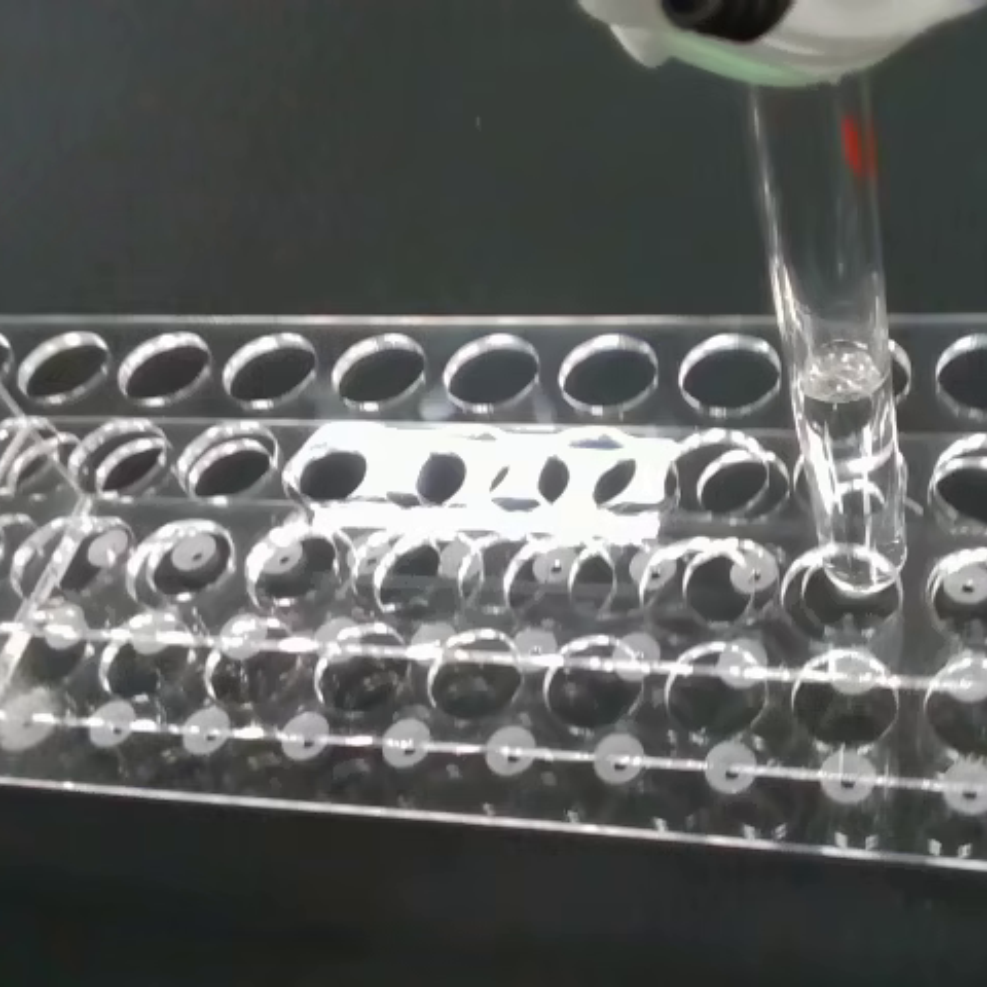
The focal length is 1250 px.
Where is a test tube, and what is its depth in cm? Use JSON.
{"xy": [821, 256], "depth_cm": 19.0}
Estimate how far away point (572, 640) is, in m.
0.25
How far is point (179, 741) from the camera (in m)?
0.28
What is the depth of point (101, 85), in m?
0.47
